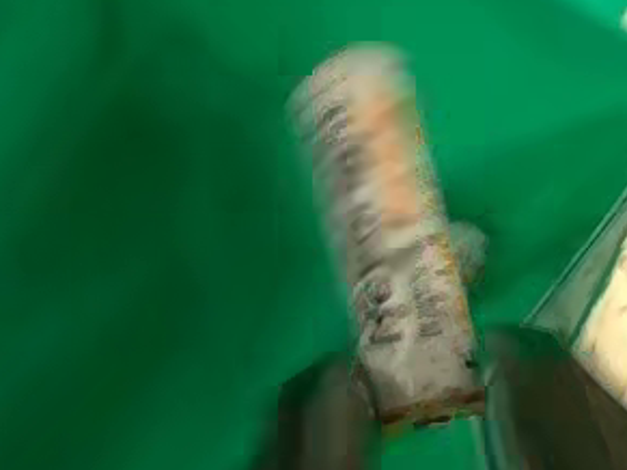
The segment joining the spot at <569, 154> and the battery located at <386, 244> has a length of 3.1 inches.
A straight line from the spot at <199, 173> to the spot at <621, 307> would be 4.0 inches long.
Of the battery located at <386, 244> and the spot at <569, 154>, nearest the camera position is the battery located at <386, 244>.
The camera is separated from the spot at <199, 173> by 7.8 inches.
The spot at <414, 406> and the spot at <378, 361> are 0.3 inches apart.
